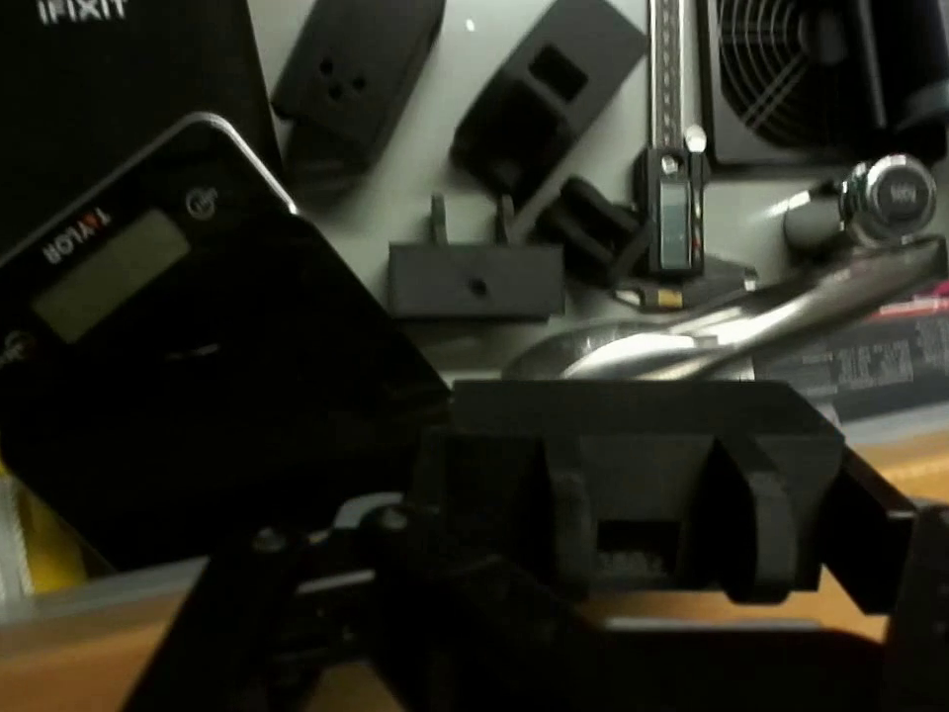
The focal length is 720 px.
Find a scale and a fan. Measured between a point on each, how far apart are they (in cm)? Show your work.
Scale: pixel (185, 364), depth: about 29.0 cm
Fan: pixel (787, 120), depth: about 35.8 cm
Gap in the image plane: about 29.4 cm
Depth gap = 35.8 - 29.0 = 6.8 cm
Distance = sqrt(gap in the image plane^2 + depth gap^2) = sqrt(29.4^2 + 6.8^2) = 30.2 cm
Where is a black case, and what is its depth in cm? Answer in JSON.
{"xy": [48, 85], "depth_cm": 28.8}
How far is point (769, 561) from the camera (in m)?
0.121
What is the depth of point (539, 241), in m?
0.342
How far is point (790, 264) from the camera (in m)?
0.368
